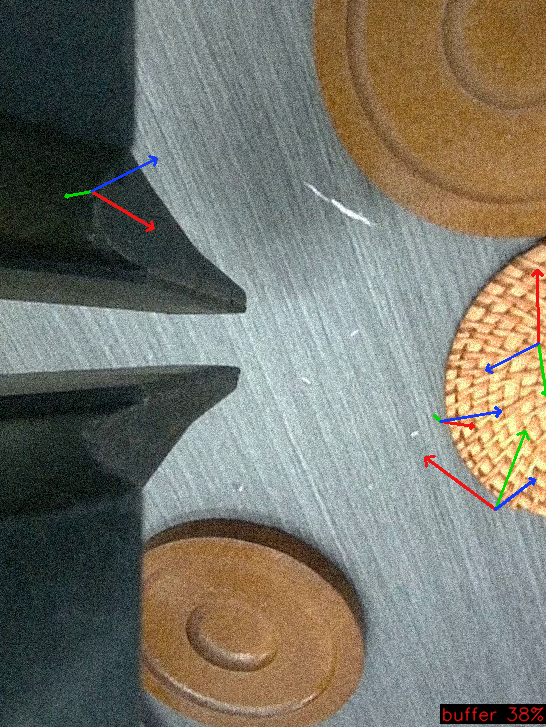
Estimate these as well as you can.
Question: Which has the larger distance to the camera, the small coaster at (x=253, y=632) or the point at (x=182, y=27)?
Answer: small coaster at (x=253, y=632)

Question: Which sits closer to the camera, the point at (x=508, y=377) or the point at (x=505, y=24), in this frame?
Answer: point at (x=505, y=24)

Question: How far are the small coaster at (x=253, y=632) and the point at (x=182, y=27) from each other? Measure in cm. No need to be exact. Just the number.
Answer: 23

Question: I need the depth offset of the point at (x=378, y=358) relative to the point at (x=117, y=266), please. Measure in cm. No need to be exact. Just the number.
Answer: 13

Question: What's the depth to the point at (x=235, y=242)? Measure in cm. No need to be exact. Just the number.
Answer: 19

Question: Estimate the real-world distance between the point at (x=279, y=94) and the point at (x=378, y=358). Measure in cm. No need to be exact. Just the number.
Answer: 9

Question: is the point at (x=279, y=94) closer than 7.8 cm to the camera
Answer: no

